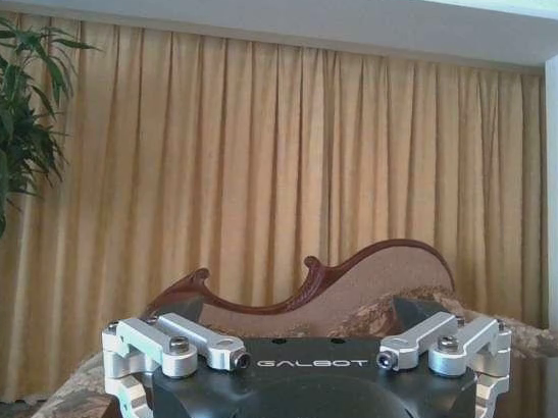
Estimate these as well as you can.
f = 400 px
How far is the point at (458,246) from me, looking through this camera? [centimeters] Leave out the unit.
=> 284.3
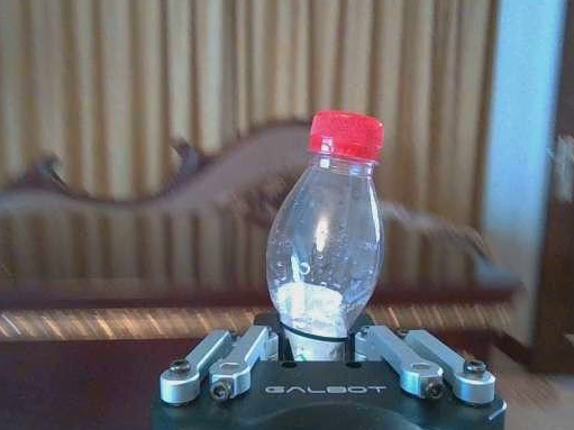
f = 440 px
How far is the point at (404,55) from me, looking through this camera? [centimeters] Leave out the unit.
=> 256.2
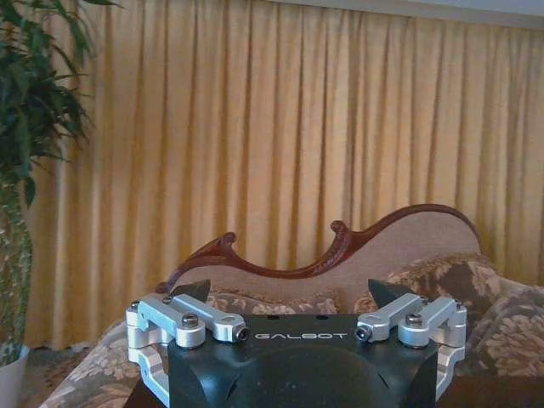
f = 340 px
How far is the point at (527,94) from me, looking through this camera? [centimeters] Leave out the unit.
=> 242.1
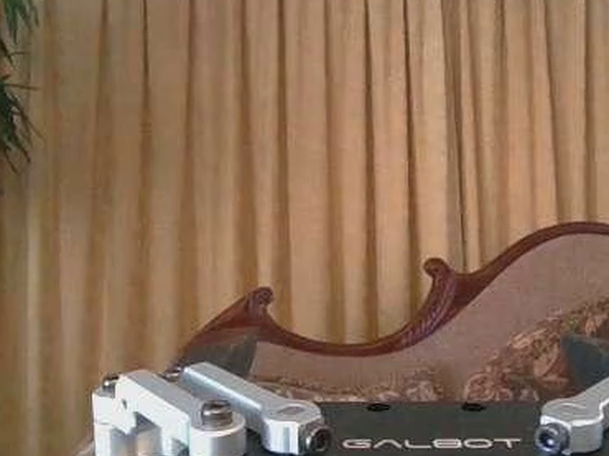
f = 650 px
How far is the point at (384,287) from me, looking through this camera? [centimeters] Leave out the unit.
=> 259.5
